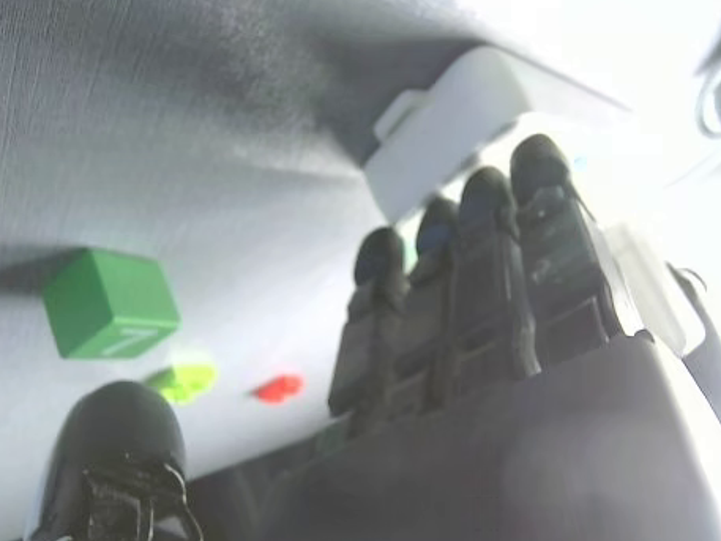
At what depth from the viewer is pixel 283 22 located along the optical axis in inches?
5.44

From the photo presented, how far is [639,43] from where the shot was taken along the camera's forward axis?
0.214 meters

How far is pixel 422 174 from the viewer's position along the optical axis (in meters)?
0.182

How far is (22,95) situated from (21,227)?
0.166 feet

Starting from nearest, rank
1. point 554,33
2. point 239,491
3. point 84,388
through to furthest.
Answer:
point 554,33, point 84,388, point 239,491

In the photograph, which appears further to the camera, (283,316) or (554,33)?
(283,316)

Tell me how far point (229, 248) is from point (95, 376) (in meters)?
0.117

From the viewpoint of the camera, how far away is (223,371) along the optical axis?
0.344 m

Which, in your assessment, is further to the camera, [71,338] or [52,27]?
[71,338]

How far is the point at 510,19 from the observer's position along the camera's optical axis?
0.172m

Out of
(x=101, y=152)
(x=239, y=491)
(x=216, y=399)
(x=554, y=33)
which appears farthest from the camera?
(x=239, y=491)

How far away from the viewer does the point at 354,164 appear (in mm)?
205

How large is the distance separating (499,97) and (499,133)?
0.011m

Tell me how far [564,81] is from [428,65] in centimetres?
7.2

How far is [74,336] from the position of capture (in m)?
0.176

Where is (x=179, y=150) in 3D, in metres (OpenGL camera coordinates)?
(-0.054, 0.035, -0.161)

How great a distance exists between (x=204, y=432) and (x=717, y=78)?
0.460 metres

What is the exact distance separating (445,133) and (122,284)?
0.122m

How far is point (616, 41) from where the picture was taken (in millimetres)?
206

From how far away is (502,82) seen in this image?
0.168m

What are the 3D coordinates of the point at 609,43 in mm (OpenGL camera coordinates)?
(98, 89, -205)

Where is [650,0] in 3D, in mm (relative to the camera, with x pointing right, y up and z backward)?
(107, 99, -193)

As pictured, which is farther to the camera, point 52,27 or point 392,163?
point 392,163
